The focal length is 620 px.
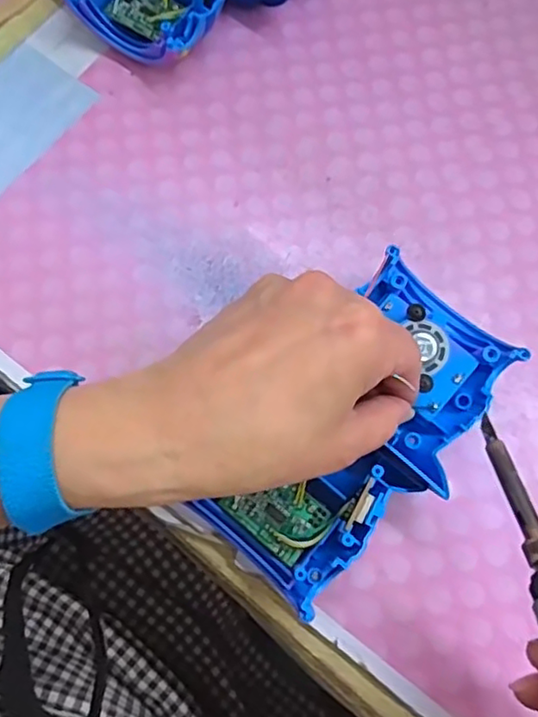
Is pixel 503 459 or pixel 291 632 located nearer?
pixel 503 459

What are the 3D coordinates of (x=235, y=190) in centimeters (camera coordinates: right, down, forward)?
(-1.9, -9.5, 34.7)

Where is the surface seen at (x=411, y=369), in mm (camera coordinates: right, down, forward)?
(57, 4, 250)

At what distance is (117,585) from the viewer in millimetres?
471

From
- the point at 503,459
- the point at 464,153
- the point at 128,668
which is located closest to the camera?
the point at 503,459

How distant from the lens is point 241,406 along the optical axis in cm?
20.5

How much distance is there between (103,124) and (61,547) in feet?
1.02

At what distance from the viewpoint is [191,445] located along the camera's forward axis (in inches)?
8.04

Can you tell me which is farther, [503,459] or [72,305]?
[72,305]

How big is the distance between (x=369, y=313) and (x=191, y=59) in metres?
0.24

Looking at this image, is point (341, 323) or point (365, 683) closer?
point (341, 323)

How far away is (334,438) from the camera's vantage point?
226mm

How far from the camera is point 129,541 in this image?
0.50 m

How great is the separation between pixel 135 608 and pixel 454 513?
0.900 feet

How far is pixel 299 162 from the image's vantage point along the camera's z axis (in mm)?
354

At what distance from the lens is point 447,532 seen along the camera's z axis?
12.02 inches

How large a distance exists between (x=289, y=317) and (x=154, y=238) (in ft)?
0.48

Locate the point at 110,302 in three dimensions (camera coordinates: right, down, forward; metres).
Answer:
(-0.085, -0.030, 0.328)

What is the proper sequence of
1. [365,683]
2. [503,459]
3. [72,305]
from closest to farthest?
[503,459], [365,683], [72,305]

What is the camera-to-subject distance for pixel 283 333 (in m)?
0.21

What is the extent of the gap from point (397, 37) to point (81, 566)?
0.43 metres

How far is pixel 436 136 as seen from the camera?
1.185 ft

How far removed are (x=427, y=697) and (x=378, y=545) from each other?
6.8 centimetres
